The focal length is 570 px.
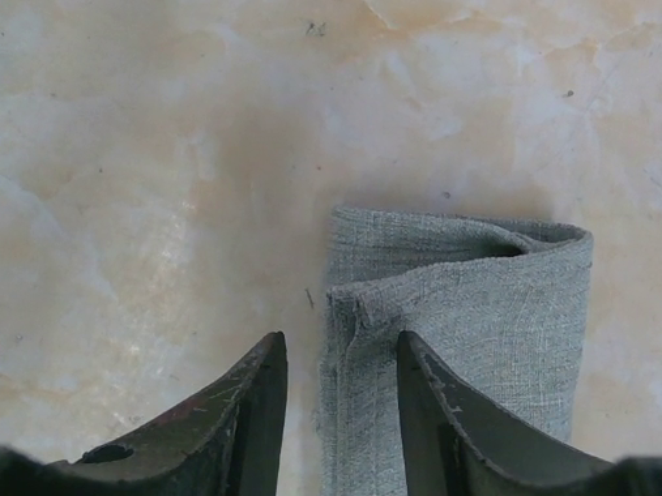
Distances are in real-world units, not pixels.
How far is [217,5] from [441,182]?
0.288 feet

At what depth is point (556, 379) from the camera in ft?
0.587

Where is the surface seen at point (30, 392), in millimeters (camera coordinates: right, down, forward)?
(-92, 44, 175)

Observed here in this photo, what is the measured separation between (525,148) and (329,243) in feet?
0.242

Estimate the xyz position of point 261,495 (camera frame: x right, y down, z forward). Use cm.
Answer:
(-1.2, 4.5, 10.1)

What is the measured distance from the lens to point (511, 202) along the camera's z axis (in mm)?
190

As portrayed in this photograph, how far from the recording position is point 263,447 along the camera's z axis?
0.100 m

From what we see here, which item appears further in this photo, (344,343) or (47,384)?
(47,384)

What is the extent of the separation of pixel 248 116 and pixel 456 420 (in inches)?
4.74

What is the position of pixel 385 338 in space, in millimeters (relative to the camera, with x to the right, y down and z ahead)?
(15, 25, 157)

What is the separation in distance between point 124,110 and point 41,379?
3.38 inches

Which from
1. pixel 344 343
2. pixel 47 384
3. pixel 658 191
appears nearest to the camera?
pixel 344 343

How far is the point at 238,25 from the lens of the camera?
0.565 ft

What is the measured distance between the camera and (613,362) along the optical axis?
202 millimetres

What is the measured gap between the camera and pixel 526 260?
16.4cm

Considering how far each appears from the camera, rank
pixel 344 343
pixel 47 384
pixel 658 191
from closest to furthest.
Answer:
pixel 344 343 → pixel 47 384 → pixel 658 191

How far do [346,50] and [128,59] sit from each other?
0.213ft

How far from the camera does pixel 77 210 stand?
0.172 meters

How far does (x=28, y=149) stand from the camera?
168mm

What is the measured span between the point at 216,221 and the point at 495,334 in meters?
0.093

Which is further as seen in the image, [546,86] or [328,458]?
[546,86]

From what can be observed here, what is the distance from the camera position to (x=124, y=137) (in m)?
0.171
